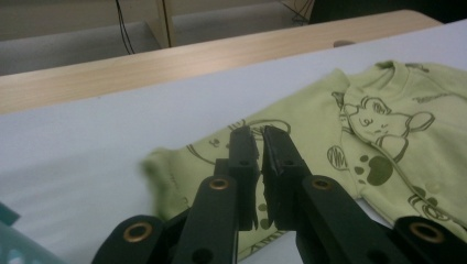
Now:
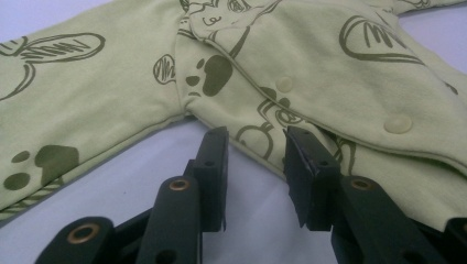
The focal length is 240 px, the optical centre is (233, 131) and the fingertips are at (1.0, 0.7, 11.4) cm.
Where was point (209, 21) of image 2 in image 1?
[364, 122]
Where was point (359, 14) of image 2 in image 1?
out of view
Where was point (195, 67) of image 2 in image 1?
[359, 160]
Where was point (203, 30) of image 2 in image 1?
[363, 131]
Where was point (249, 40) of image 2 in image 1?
[408, 151]
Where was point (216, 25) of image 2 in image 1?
[370, 127]
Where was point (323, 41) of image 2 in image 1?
out of view
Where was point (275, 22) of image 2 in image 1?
[430, 140]
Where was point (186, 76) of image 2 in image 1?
[354, 166]
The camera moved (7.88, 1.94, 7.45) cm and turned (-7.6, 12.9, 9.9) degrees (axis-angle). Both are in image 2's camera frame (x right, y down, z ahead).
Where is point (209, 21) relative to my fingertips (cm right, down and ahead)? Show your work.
Match in image 1: (364, 122)
Lens distortion: small
Corrected for the turn = (364, 122) rotated by (7.6, -12.9, -9.9) degrees = (297, 75)
Disparity in x = 297 − 209 = 88 px
Pixels from centre = 297 − 233 = 64 px
Depth = (focal length × move right − pixels from centre × move ahead) ÷ disparity = (240 × 7.88 − 64 × 7.45) ÷ 88 = (1891.2 − 476.8) ÷ 88 = 1414.4 ÷ 88 = 16.1 cm
Right of the camera = (x − centre x) × depth ÷ focal length = (209 − 233) × 16.1 ÷ 240 = -1.6 cm
Down from the camera = (y − centre y) × depth ÷ focal length = (21 − 131) × 16.1 ÷ 240 = -7.4 cm
Offset = (right, down, depth) − fingertips = (-1.6, -7.4, 16.1) − (1.0, 0.7, 11.4) = (-2.6, -8.1, 4.7) cm
Between the fingers? no
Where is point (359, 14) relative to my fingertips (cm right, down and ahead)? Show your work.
Match in image 1: out of view, so can't triangulate
Depth ≈ 12.1 cm
Right of the camera = (x − centre x) × depth ÷ focal length = (359 − 233) × 12.1 ÷ 240 = 6.4 cm
Down from the camera = (y − centre y) × depth ÷ focal length = (14 − 131) × 12.1 ÷ 240 = -5.9 cm
Offset = (right, down, depth) − fingertips = (6.4, -5.9, 12.1) − (1.0, 0.7, 11.4) = (5.4, -6.6, 0.7) cm
Between the fingers? no
